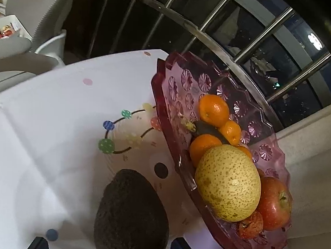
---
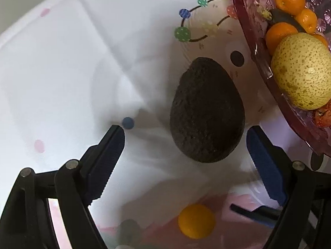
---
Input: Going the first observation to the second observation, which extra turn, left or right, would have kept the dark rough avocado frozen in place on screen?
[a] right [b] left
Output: a
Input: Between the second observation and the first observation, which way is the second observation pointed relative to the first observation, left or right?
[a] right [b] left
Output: b
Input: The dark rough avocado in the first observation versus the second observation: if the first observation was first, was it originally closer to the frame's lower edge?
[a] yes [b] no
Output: a
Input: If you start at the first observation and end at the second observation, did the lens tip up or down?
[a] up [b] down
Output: b
